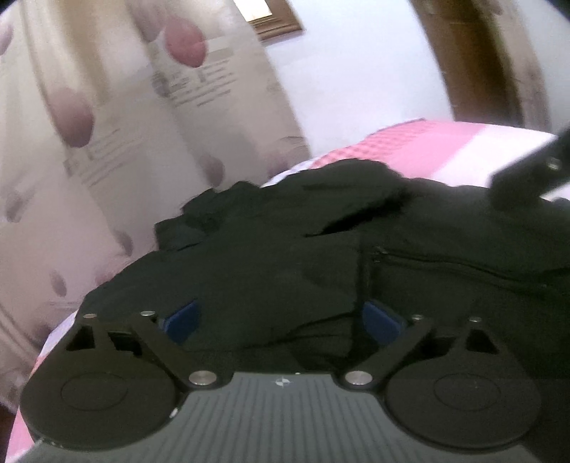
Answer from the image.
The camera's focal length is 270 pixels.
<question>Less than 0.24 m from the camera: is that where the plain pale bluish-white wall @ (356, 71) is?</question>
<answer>No</answer>
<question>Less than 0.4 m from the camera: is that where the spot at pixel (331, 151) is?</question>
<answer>No</answer>
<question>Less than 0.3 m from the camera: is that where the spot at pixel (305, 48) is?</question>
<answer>No</answer>
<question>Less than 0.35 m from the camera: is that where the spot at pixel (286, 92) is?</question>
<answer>No</answer>
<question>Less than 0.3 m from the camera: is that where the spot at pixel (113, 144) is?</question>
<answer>No</answer>
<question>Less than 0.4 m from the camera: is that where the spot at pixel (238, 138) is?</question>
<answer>No</answer>
